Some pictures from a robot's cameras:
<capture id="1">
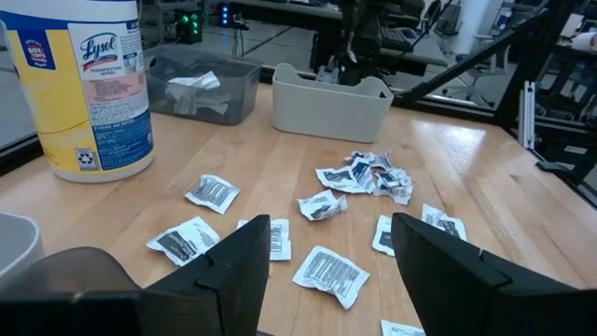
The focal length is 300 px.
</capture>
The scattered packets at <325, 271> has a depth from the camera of 26.2 centimeters.
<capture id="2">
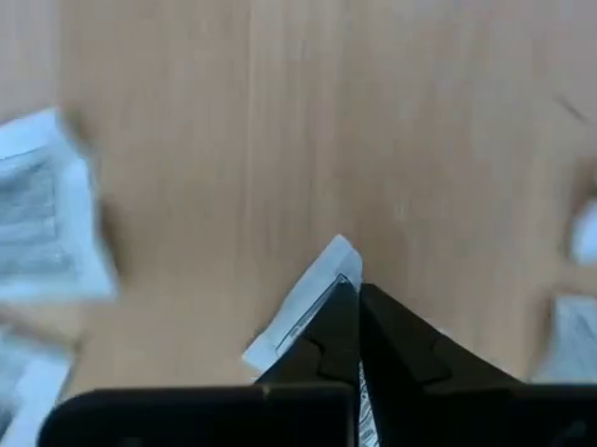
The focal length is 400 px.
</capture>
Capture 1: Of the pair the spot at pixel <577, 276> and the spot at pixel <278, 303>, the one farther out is the spot at pixel <577, 276>.
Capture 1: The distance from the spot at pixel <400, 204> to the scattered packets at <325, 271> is 15.0 centimeters.
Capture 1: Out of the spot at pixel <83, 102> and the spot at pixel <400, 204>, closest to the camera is the spot at pixel <83, 102>.
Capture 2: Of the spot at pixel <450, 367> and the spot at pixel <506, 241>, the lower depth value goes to the spot at pixel <450, 367>.
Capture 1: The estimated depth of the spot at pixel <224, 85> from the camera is 46.1 centimeters.
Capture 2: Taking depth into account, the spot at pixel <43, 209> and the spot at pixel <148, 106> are 4.0 centimeters apart.
